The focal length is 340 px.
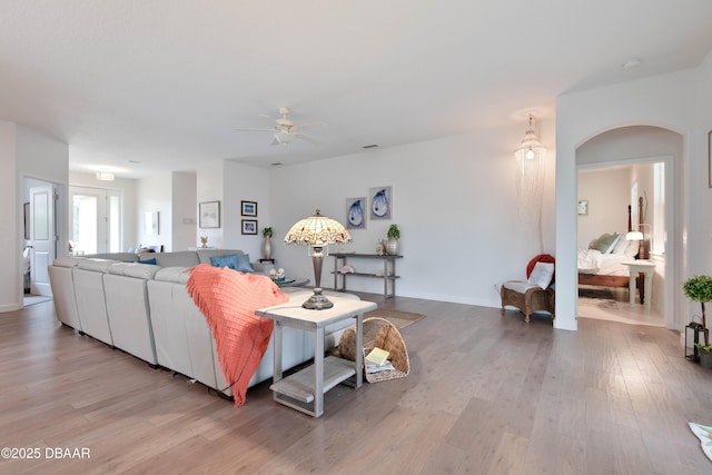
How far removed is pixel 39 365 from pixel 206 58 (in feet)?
9.49

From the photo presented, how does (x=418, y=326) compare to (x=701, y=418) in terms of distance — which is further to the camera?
(x=418, y=326)

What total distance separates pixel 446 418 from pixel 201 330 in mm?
1615

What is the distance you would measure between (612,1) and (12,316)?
6.98 meters

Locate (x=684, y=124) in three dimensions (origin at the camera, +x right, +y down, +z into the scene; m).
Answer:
(3.13, -1.08, 3.20)

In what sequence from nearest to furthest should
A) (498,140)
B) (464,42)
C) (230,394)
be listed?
1. (230,394)
2. (464,42)
3. (498,140)

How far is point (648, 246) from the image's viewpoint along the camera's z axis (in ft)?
18.4

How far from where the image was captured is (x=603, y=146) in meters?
4.04

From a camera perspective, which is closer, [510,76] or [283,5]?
[283,5]

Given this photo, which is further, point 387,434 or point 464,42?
point 464,42

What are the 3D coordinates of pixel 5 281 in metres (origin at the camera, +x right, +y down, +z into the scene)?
(-4.85, 0.61, 4.63)

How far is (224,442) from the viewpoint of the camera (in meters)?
1.73

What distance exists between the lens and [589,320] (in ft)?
13.5

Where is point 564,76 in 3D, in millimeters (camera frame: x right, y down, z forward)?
(2021, -1563, 3250)

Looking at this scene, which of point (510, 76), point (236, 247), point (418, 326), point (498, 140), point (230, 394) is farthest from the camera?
point (236, 247)

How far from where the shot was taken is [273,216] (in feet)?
25.0

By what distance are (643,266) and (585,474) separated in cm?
439

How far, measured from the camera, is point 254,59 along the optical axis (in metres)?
2.93

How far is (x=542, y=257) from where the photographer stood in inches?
173

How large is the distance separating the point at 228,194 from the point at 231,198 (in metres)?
0.12

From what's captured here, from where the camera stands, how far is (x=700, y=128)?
307 cm

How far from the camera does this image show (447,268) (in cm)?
533

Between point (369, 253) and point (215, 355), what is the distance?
4259 millimetres
